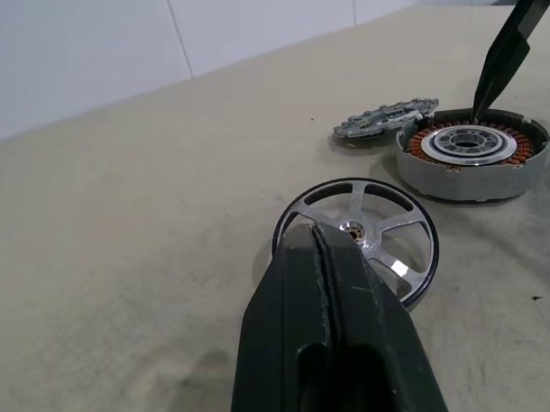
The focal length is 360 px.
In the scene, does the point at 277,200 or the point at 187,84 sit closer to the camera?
the point at 277,200

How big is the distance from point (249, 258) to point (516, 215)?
0.529ft

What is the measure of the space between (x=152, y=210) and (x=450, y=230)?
216 millimetres

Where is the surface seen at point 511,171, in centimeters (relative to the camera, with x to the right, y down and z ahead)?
(13.8, -2.0, 20.2)

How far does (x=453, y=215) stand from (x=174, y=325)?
0.17 meters

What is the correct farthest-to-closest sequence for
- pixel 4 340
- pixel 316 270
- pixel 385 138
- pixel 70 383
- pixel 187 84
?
pixel 187 84, pixel 385 138, pixel 4 340, pixel 70 383, pixel 316 270

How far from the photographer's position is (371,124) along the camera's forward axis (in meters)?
0.32

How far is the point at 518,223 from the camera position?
19.9 centimetres

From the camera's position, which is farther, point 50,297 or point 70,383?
point 50,297

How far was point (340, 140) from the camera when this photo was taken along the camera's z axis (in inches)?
12.96

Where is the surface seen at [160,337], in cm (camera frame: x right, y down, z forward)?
(-5.9, 6.8, 18.4)

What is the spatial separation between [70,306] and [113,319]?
36 millimetres

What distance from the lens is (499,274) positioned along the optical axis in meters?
0.17

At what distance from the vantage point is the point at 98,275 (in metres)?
0.23

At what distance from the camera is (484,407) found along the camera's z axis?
12.7 centimetres

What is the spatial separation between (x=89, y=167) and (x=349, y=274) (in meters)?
0.38

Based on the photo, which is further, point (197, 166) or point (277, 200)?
point (197, 166)

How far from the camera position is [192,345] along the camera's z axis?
0.18 meters

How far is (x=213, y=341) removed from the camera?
17.7 cm

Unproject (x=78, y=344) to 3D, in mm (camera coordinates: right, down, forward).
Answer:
(-104, 74, 188)

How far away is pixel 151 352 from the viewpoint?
0.18 m

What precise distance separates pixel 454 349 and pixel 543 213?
113 mm

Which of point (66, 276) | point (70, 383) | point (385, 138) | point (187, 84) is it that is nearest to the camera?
point (70, 383)
